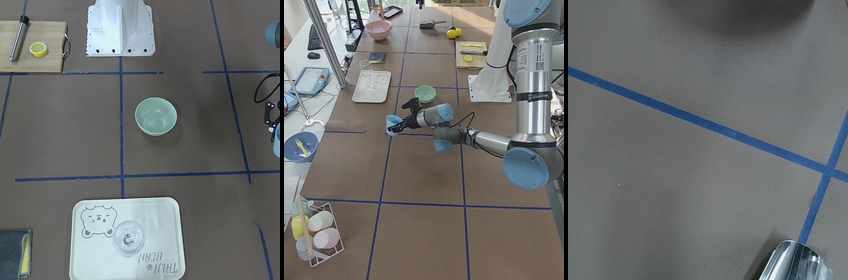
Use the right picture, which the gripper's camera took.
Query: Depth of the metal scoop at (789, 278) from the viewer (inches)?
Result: It's roughly 13.2 inches from the lens.
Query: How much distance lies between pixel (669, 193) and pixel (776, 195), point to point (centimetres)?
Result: My estimate is 12.3 centimetres.
